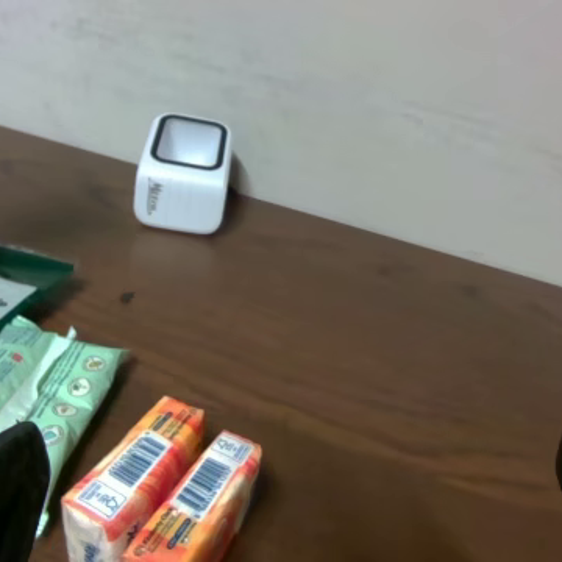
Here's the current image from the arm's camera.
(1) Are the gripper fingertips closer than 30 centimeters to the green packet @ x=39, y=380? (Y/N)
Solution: Y
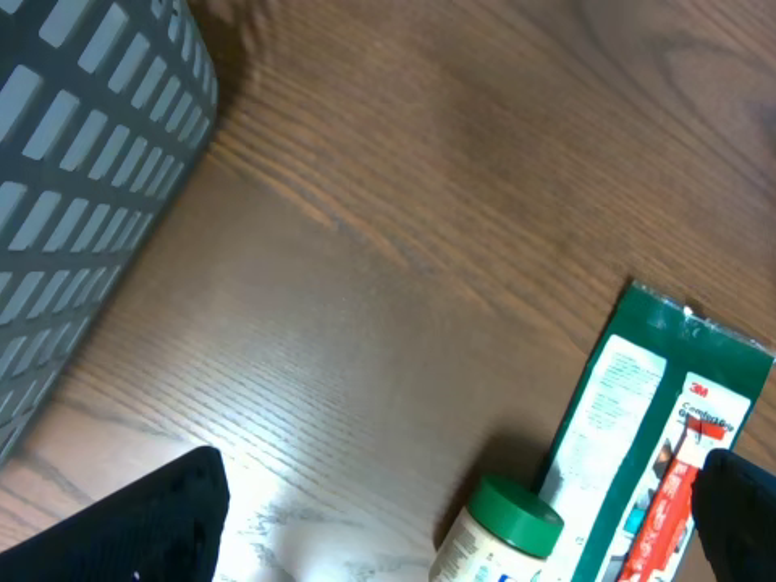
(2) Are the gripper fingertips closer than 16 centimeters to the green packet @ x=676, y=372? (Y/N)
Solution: N
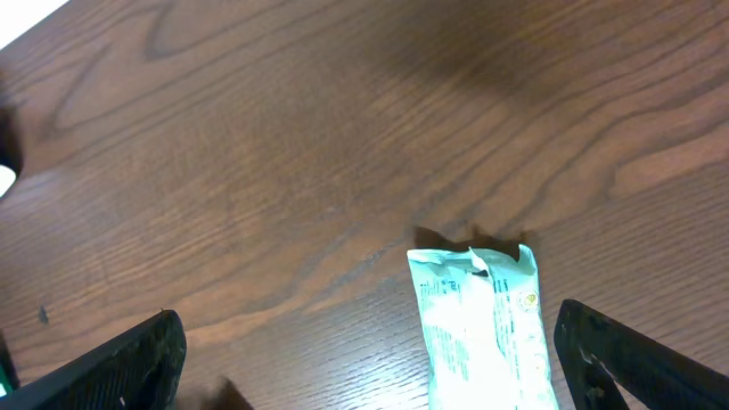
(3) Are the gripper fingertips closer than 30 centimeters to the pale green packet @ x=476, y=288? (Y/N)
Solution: Y
